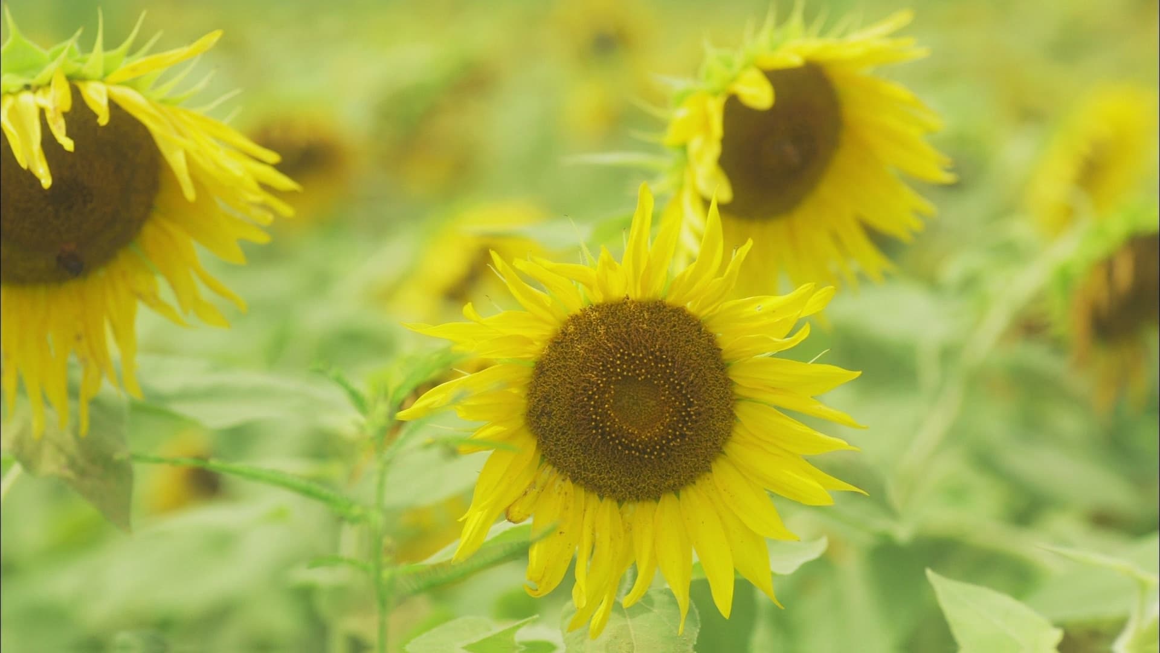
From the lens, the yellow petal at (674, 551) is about 0.696 m away.
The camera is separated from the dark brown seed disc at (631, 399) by 0.710 m.
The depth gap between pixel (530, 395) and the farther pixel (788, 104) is 0.208 m.
